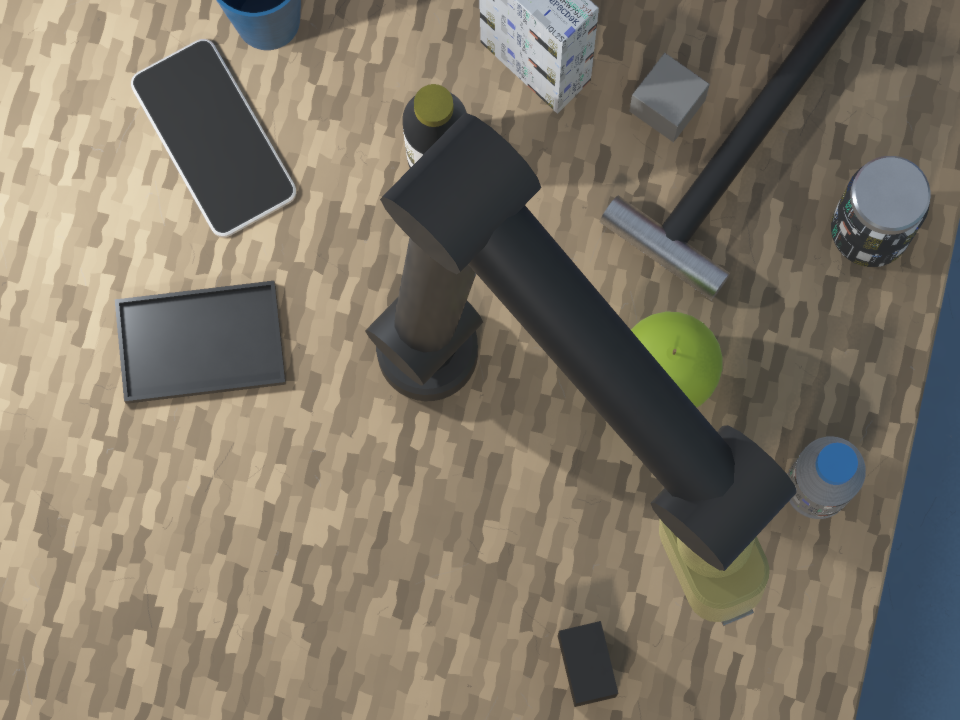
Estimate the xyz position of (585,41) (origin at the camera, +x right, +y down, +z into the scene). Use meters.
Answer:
(0.081, -0.246, 1.872)

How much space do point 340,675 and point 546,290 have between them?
61.1 cm

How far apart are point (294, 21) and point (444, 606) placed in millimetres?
486

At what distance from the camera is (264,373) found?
194.3 cm

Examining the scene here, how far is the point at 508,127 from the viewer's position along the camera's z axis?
1986 mm

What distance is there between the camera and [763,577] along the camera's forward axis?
5.358 feet

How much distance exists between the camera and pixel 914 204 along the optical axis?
185.4 centimetres

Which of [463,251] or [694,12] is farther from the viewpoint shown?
[694,12]

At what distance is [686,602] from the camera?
1905 mm

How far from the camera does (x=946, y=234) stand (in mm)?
1964

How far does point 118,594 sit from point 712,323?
0.520 m

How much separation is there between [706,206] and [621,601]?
0.324 meters

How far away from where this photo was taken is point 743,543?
58.49 inches

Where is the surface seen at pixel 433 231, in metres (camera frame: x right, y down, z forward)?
(-0.025, -0.070, 1.327)

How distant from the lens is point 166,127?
6.496 feet

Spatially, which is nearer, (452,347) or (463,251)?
(463,251)

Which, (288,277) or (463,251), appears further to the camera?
(288,277)
